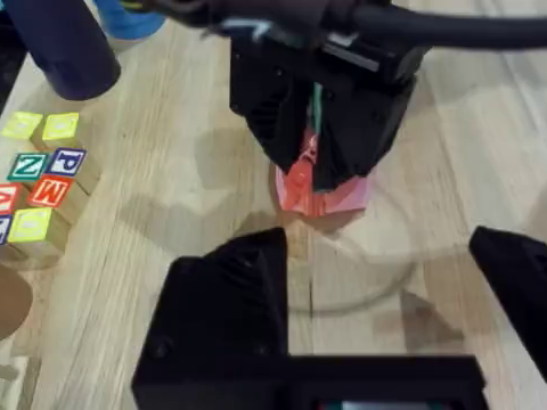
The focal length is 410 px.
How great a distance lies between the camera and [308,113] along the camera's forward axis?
27.2 centimetres

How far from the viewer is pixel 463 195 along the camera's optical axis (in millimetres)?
360

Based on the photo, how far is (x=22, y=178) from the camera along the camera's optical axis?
1.195ft

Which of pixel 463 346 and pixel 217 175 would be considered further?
pixel 217 175

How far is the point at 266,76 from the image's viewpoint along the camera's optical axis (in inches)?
9.65

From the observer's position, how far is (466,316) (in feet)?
1.01

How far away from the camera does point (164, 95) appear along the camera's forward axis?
447 mm

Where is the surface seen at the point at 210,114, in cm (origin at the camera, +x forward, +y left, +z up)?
(42.9, 6.5, 9.3)

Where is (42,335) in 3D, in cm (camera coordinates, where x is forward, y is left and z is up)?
(32.3, 17.7, -10.0)

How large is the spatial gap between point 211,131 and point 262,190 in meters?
0.09

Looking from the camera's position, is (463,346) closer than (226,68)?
Yes

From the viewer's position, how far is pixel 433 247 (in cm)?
33.7

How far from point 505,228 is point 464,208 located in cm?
3.5

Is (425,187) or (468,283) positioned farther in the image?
(425,187)

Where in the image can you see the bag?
[316, 196]

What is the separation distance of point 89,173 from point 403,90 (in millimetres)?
289

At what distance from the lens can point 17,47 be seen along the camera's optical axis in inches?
73.06

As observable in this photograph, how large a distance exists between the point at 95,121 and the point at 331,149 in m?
0.29
